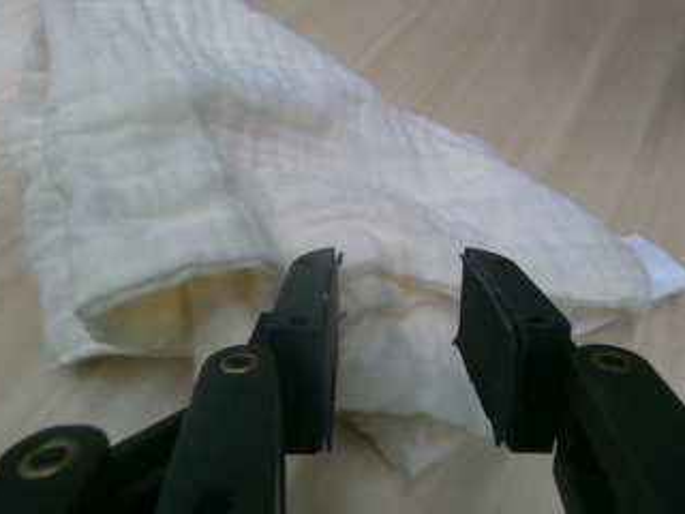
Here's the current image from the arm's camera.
### Is pixel [531, 195] more remote from the camera than pixel [636, 185]?
Nope

